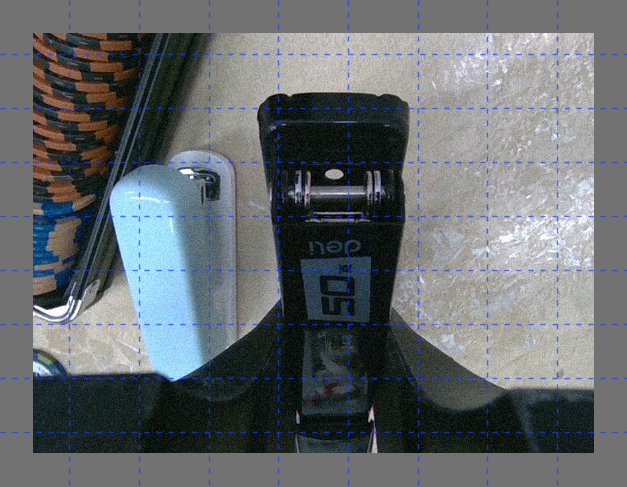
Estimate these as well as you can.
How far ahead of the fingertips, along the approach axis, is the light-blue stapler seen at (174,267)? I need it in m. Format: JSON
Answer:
{"estimate_m": 0.020}
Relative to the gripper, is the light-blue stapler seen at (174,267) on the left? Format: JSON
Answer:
{"estimate": true}
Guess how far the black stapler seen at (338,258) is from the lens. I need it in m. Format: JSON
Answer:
{"estimate_m": 0.086}
